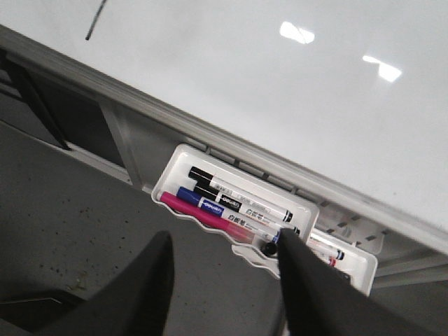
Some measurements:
Check whether the marker at <204, 178> lies right of the TCP. Reply YES or NO. -> NO
How far past the fingertips, in the pointing direction, is the marker at <204, 178>? -> 30.8 cm
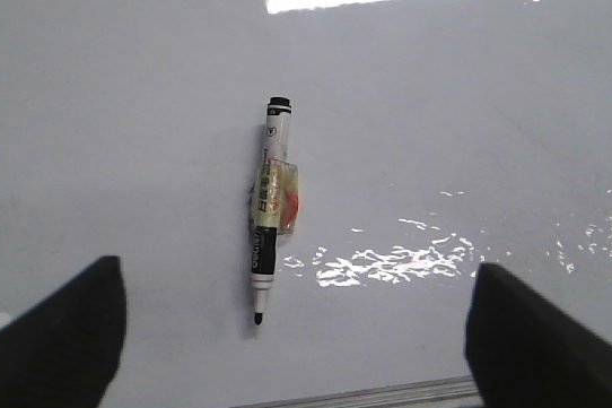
Check whether the marker at <267, 193> lies right of the TCP. Reply YES or NO. -> NO
How far past the fingertips, in the pointing direction, is the marker at <267, 193>? -> 20.6 cm
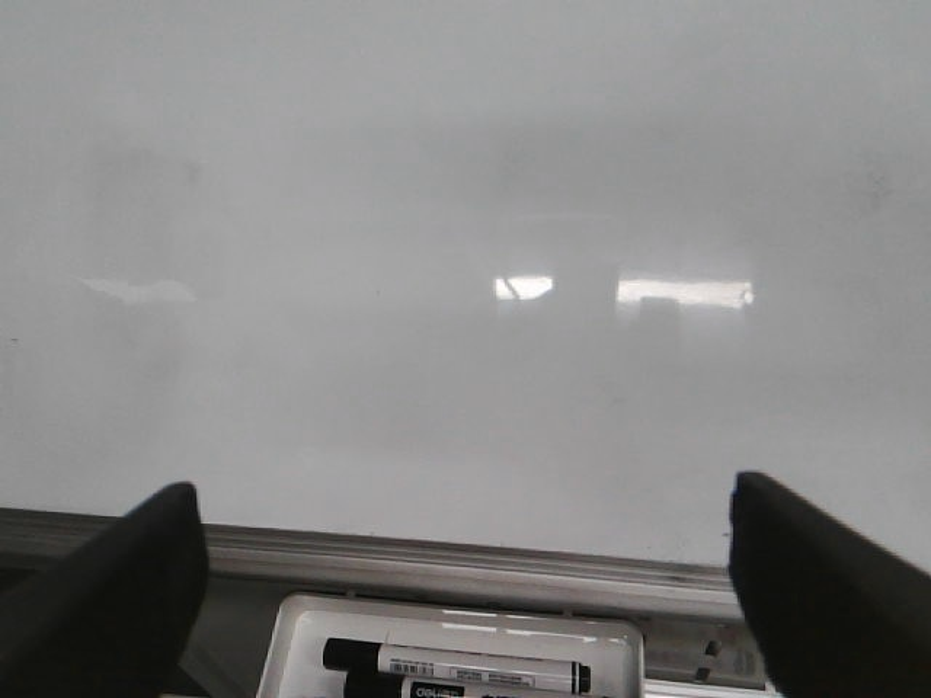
Check whether the marker at <346, 655> lies right of the TCP. Reply YES or NO. -> NO
How far past the fingertips, in the pointing direction, is the marker at <346, 655>? -> 20.8 cm
